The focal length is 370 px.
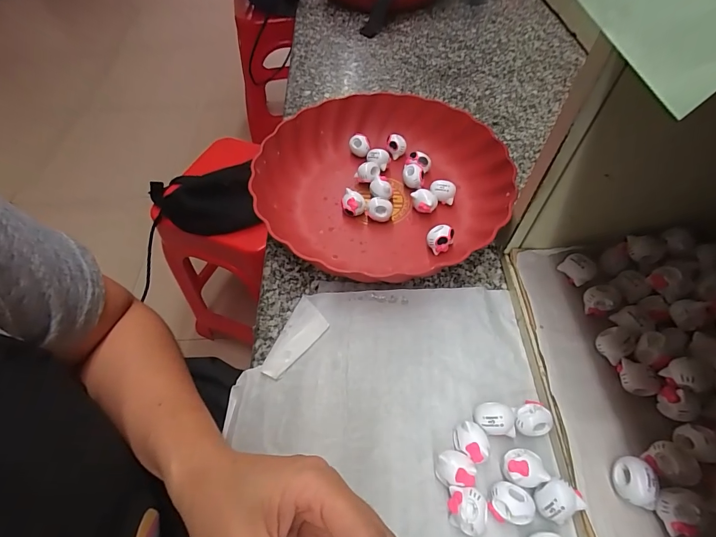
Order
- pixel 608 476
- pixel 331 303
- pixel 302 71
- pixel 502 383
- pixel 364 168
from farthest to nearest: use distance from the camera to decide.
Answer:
pixel 302 71 > pixel 364 168 > pixel 331 303 > pixel 502 383 > pixel 608 476

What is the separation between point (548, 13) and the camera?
64.7cm

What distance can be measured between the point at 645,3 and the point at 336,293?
25.3 cm

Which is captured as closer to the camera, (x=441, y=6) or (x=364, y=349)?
(x=364, y=349)

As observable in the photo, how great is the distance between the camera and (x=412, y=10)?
0.664m

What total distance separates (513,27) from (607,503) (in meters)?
0.679

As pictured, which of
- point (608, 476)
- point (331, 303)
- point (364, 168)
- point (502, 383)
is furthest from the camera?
point (364, 168)

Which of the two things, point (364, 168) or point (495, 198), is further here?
point (364, 168)

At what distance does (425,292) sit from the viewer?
1.031 feet

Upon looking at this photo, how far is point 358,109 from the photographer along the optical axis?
426 millimetres

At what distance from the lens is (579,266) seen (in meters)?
0.300

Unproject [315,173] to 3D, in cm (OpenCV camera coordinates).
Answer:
(-4.8, -10.7, 41.2)

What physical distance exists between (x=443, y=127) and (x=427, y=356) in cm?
26.4

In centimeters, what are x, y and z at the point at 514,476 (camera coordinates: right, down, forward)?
(9.7, 12.9, 22.8)

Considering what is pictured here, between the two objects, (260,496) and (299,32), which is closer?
(260,496)

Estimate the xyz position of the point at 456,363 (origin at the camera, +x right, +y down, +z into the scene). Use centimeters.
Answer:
(7.7, 7.4, 28.6)

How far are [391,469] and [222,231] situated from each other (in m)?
0.581

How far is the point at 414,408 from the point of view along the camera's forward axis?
269mm

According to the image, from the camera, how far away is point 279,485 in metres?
0.167

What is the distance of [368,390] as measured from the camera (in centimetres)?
27.6

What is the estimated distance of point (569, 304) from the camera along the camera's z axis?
298mm

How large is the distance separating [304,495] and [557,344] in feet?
0.701

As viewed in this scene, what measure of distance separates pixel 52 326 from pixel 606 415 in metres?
0.366
